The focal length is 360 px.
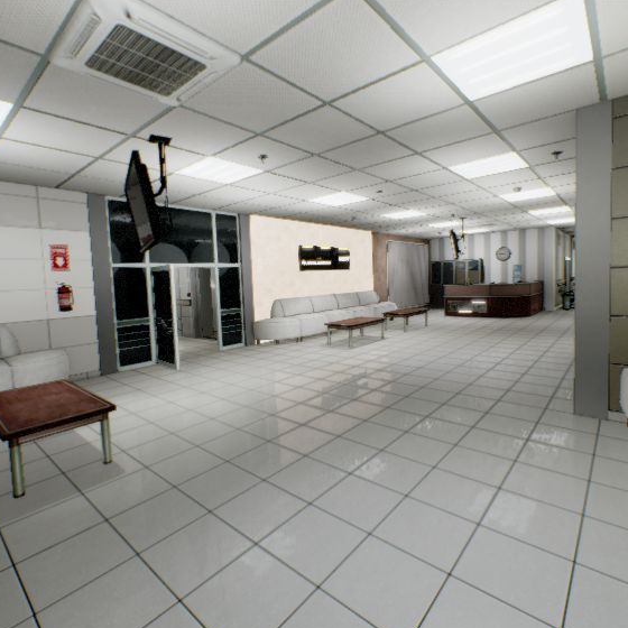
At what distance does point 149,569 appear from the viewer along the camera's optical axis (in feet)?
6.88

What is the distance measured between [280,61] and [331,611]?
11.5 ft

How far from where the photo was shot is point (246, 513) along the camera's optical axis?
101 inches

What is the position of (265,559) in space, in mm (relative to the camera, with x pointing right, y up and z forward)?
(-283, -1420, 2136)

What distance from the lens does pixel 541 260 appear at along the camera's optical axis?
1425 centimetres

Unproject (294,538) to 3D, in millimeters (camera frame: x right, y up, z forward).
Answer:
(-122, -1398, 2287)

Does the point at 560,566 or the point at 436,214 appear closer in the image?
the point at 560,566

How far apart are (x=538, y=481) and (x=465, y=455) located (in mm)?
571

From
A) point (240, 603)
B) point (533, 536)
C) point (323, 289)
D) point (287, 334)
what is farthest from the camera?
point (323, 289)

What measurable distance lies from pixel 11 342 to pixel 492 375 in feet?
24.3

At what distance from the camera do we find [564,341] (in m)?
8.08

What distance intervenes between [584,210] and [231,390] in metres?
4.94

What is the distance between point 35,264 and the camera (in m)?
5.80

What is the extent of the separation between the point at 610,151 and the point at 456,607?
13.8 ft

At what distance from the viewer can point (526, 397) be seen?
4.62 m

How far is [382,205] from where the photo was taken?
8.45m

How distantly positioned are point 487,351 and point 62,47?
7.69 m

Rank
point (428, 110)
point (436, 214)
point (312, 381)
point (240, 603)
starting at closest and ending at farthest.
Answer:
point (240, 603) → point (428, 110) → point (312, 381) → point (436, 214)

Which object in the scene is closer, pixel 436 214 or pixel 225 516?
pixel 225 516

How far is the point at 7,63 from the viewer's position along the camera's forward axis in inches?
102

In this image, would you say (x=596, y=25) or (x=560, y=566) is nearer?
(x=560, y=566)

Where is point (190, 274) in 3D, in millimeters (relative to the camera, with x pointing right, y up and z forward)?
(-3635, 1178, 10488)

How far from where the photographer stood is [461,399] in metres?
4.63
